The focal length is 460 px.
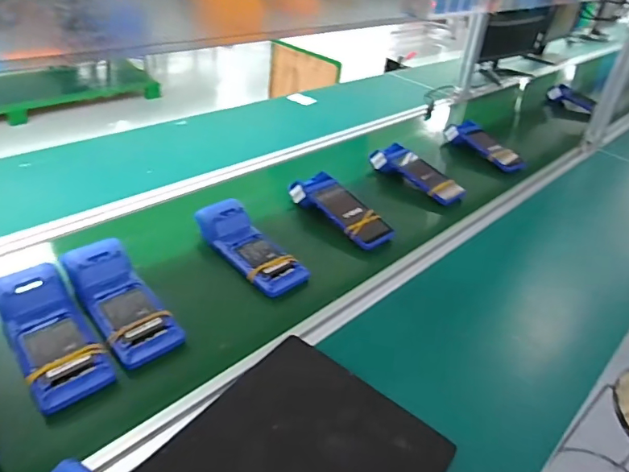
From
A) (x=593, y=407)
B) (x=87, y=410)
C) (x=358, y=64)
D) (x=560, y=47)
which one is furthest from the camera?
(x=358, y=64)

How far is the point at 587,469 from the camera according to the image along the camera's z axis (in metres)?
1.326

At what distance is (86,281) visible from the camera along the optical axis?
0.675 m

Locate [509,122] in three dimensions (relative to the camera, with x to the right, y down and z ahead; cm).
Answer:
(88.7, -51.6, 203.5)

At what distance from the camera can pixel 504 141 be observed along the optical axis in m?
2.180

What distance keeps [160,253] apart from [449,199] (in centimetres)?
57.4

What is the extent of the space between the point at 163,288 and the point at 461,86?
1168 millimetres

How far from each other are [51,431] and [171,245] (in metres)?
0.359

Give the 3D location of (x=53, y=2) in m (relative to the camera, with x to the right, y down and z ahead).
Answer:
(-0.235, -0.212, 0.424)

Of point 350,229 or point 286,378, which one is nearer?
point 286,378

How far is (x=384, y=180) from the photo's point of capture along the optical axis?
106.3cm

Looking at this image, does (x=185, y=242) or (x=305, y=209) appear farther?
(x=305, y=209)

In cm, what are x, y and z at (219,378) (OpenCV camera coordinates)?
(-11.4, 17.1, 58.1)

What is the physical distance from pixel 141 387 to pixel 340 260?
429 mm

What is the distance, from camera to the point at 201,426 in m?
0.532

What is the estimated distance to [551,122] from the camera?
2385 mm

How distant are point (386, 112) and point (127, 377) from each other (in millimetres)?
1038

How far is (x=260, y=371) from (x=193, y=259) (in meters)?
0.299

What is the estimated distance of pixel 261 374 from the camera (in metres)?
0.575

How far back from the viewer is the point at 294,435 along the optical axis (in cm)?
53.5

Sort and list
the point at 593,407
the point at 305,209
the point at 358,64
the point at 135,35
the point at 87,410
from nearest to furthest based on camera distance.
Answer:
the point at 135,35 < the point at 87,410 < the point at 305,209 < the point at 593,407 < the point at 358,64

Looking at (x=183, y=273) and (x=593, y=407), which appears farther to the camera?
(x=593, y=407)

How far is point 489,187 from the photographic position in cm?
122.5
